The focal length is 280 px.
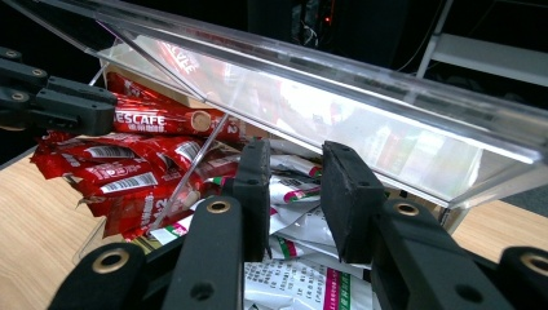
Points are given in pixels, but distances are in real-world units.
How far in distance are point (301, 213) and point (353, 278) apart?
0.151 ft

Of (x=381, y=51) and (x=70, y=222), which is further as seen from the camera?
(x=381, y=51)

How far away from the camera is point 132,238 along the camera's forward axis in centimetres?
16.0

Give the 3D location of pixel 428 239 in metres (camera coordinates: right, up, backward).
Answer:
(0.034, -0.018, -0.060)

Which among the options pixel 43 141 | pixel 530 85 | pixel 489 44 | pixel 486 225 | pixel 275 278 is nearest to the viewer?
pixel 275 278

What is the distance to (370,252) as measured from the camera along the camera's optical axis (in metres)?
0.08

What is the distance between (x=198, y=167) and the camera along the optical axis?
0.18 m

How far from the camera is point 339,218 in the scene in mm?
85

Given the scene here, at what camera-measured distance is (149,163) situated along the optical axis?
188 mm

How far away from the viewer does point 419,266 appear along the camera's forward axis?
53 mm

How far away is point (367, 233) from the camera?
0.254 ft

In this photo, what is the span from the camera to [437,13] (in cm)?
145.6

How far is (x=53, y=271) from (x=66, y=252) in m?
0.03

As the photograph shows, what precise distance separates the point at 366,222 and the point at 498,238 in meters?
0.41

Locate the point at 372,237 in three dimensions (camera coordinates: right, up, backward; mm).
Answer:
(27, -22, -75)

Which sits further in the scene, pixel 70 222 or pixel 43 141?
pixel 70 222

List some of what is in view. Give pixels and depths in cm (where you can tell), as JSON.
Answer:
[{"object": "lid", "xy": [336, 103]}, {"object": "white sachet", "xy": [292, 194], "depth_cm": 14.5}]

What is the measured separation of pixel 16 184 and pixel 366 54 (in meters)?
1.65
